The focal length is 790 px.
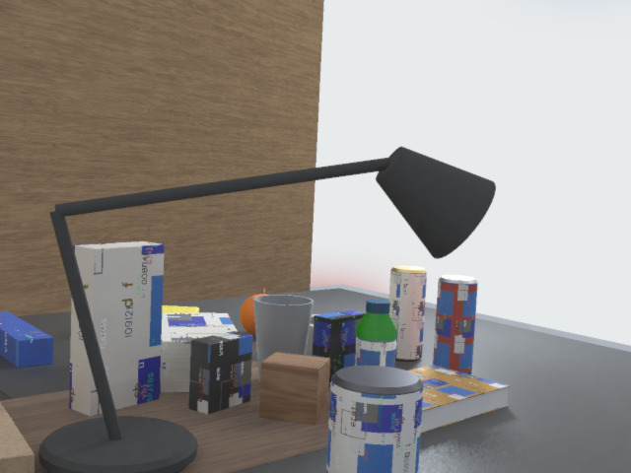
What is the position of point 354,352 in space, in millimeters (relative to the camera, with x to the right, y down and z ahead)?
(50, 149, 1019)

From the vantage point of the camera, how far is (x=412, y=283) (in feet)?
3.706

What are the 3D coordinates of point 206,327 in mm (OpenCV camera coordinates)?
(-139, 116, 1011)

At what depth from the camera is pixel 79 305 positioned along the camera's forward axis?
701 mm

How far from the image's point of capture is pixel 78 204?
2.275 ft

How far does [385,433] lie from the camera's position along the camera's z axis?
0.603m

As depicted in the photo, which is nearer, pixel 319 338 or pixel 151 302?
pixel 151 302

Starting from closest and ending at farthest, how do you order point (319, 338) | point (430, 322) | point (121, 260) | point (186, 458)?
1. point (186, 458)
2. point (121, 260)
3. point (319, 338)
4. point (430, 322)

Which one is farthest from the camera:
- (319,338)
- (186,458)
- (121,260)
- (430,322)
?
(430,322)

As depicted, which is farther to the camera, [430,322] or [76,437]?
[430,322]

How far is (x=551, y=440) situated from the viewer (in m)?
0.832

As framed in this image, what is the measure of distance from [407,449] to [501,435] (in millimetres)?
267

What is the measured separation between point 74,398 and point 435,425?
1.275 feet

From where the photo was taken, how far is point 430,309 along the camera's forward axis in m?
1.582

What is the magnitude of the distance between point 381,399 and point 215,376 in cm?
30.9

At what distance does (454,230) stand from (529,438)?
27.1 cm

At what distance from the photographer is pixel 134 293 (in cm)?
86.4

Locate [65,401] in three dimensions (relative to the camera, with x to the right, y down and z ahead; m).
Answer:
(-0.278, 0.184, 0.882)

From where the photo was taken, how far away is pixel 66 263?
696 millimetres

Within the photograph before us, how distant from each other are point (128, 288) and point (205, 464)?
0.229m

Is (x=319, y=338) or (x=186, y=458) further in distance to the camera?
(x=319, y=338)

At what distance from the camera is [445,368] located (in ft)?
3.480

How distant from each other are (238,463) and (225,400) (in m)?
0.160
